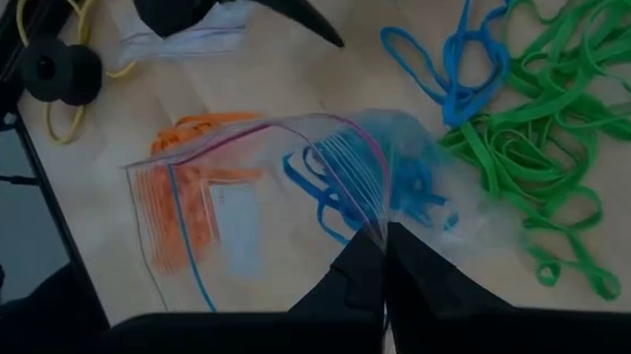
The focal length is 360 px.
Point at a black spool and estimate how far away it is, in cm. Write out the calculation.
Pixel: (61, 68)
Edge pixels: (56, 99), (65, 45)
Apparent span = sqrt((65 - 56)^2 + (99 - 45)^2) = 55 px
Actual span: about 5.5 cm
Depth = focal length * actual span / apparent span = 360 * 5.5 / 55 = 36.0 cm
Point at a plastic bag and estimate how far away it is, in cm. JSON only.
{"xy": [270, 189], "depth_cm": 29.6}
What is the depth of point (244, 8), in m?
0.304
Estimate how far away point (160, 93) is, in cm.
35.3
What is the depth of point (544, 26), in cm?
21.2
